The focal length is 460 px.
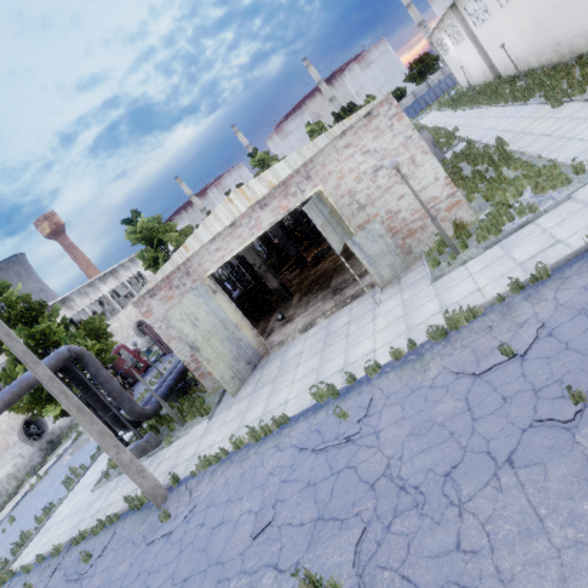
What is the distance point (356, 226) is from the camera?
16082 millimetres

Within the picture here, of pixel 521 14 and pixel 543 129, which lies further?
pixel 521 14

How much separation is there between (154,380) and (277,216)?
2004cm

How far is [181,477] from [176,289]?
735cm

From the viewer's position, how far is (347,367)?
1238 cm

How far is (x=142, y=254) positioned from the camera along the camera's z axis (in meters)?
31.1

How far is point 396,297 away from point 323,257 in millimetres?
12851

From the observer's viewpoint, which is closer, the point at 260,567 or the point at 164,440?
the point at 260,567

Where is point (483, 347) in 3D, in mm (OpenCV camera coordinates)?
(3641, 1032, 8993)

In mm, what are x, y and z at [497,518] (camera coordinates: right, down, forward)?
(2501, 2777, 5771)

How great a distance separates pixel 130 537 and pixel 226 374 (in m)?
5.85

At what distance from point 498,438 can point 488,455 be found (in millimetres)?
323

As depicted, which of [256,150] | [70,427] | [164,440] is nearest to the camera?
[164,440]

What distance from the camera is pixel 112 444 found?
12.5 m

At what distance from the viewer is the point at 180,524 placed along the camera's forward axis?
11.2 meters

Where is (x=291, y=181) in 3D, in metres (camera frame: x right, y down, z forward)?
(-0.11, -3.91, 15.87)

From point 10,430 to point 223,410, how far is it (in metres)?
25.8

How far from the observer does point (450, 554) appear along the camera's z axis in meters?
5.78

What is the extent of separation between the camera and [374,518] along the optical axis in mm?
7119

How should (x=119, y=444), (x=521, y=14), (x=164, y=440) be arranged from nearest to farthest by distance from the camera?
1. (x=119, y=444)
2. (x=164, y=440)
3. (x=521, y=14)

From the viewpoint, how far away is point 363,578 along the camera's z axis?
20.8ft

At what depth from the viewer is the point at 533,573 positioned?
4976 mm

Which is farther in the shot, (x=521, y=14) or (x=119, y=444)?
(x=521, y=14)
